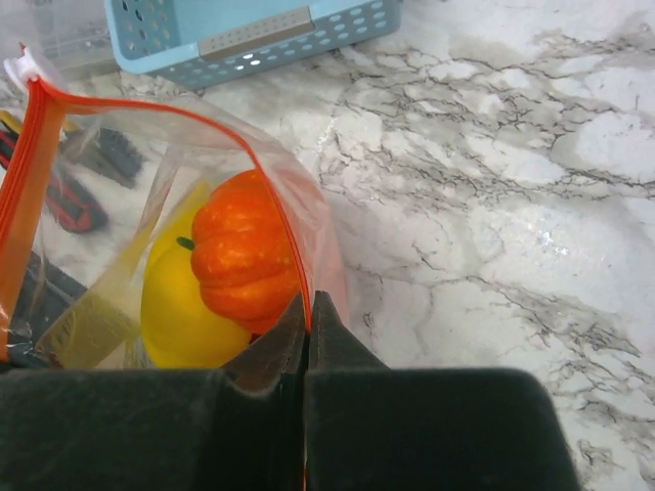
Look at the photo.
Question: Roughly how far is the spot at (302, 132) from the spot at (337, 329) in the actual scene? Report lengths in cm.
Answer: roughly 27 cm

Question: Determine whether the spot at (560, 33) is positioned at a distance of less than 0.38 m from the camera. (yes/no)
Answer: yes

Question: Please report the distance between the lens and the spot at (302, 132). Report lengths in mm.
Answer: roughly 341 mm

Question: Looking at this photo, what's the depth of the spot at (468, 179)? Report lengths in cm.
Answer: roughly 31 cm

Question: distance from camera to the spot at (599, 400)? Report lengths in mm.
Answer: roughly 303 mm

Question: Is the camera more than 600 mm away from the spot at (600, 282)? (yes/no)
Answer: no

